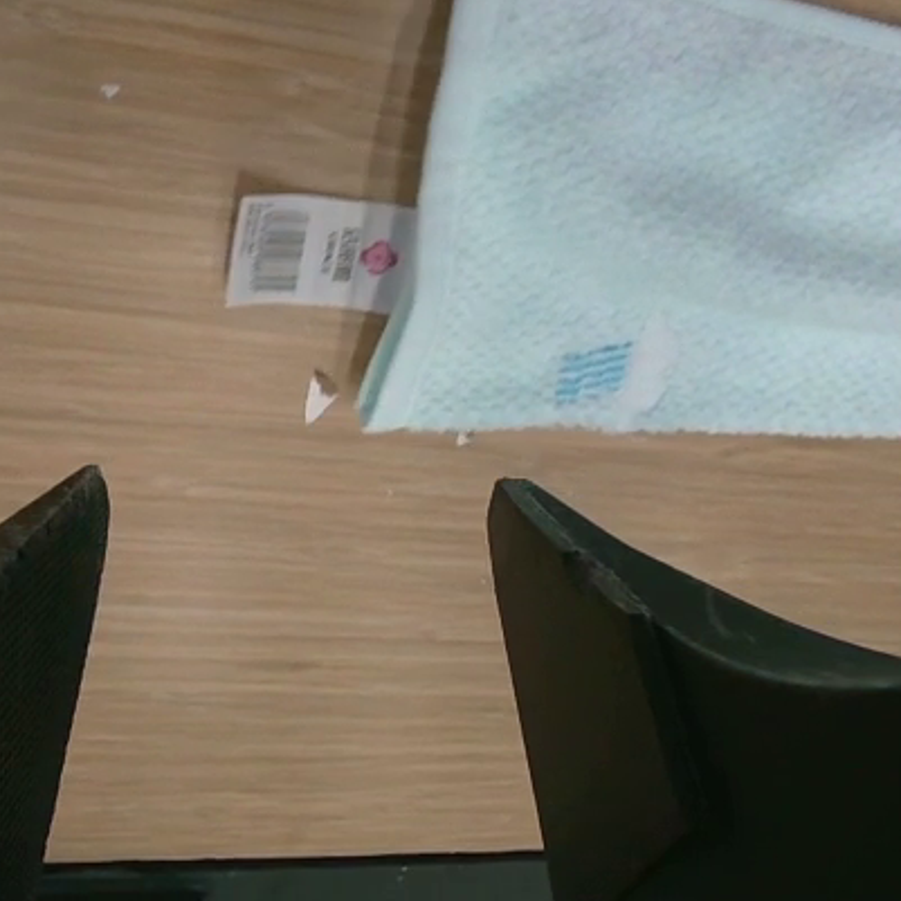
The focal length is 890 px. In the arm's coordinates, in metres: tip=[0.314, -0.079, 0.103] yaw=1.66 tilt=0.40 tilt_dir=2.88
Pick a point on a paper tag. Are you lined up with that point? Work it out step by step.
Paper tag: at (306, 250)
Where the gripper would land: (257, 280)
Offset right in the image ≈ 0.013 m
Offset up in the image ≈ 0.008 m
Image right, in the arm's axes = (cos(yaw), sin(yaw)) = (cos(1.66), sin(1.66)) = (-0.089, 0.996)
Image up, in the arm's axes = (-sin(yaw), cos(yaw)) = (-0.996, -0.089)
Move = offset right · image right + offset up · image up = 0.013 · (-0.089, 0.996) + 0.008 · (-0.996, -0.089) = (-0.009, 0.012) m
Target = tip + move = (0.314, -0.079) + (-0.009, 0.012) = (0.305, -0.067) m
Length of the move = √((-0.009)² + 0.012²) = 0.015 m
Lined up (within 0.02 m)? 0.015 < 0.02, so yes
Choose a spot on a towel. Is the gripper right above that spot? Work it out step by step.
Towel: at (720, 205)
Where the gripper would land: (257, 280)
Offset right in the image ≈ 0.123 m
Offset up in the image ≈ 0.017 m
Image right, in the arm's axes = (cos(yaw), sin(yaw)) = (cos(1.66), sin(1.66)) = (-0.089, 0.996)
Image up, in the arm's axes = (-sin(yaw), cos(yaw)) = (-0.996, -0.089)
Move = offset right · image right + offset up · image up = 0.123 · (-0.089, 0.996) + 0.017 · (-0.996, -0.089) = (-0.028, 0.121) m
Target = tip + move = (0.314, -0.079) + (-0.028, 0.121) = (0.286, 0.042) m
Length of the move = √((-0.028)² + 0.121²) = 0.124 m
Lined up (within 0.02 m)? 0.124 ≥ 0.02, so no
